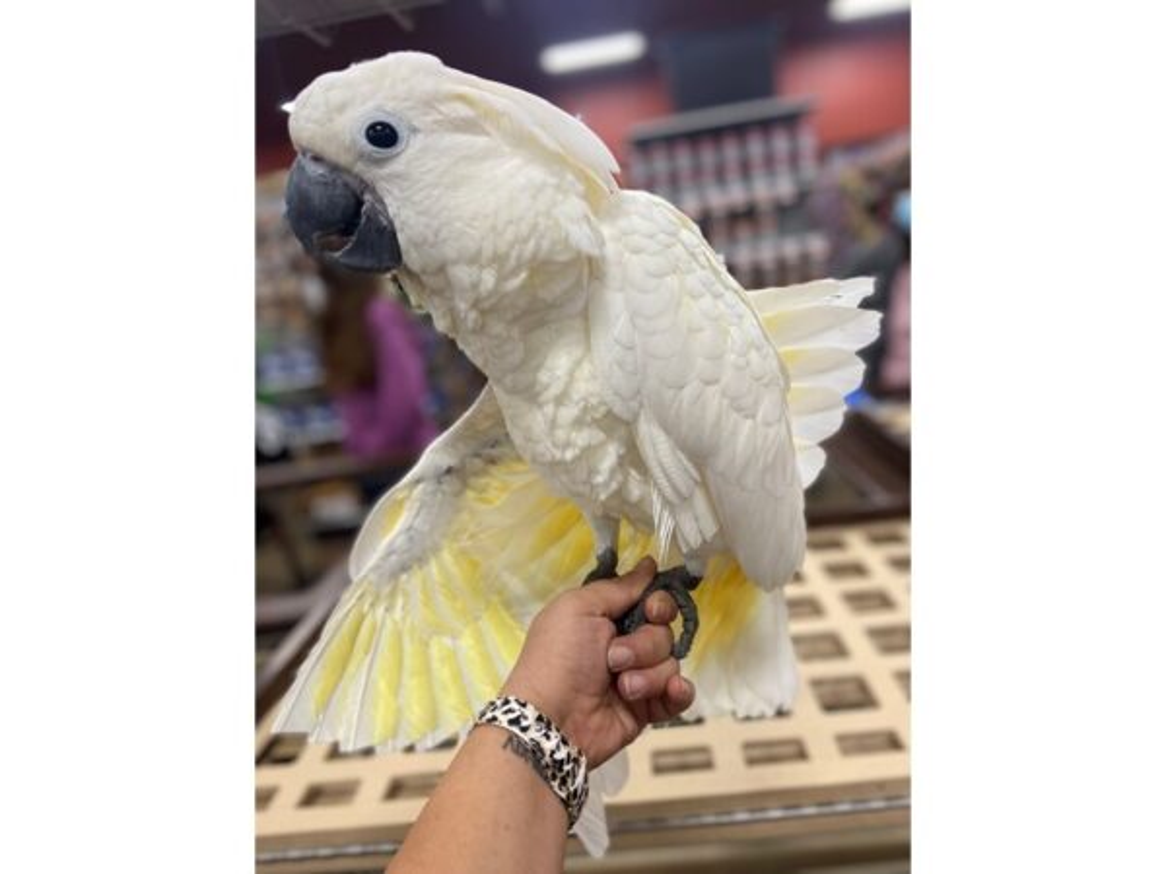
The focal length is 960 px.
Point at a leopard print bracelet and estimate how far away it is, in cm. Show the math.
Position in the image: (543, 750)
Opposite edges: (500, 698), (585, 803)
Span in pixels = √((585 - 500)² + (803 - 698)²) = 135 px
Real span ≈ 7.0 cm
Distance from the camera = focal length × real span / span in pixels = 960 × 7.0 / 135 = 49.8 cm
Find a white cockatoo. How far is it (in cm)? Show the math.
Position in the image: (556, 408)
Opposite edges: (475, 76), (603, 845)
Span in pixels = √((603 - 475)² + (845 - 76)²) = 780 px
Real span ≈ 39.6 cm
Distance from the camera = focal length × real span / span in pixels = 960 × 39.6 / 780 = 48.7 cm
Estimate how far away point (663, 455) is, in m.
0.475
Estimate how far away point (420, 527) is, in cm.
57.8
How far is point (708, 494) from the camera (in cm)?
50.1
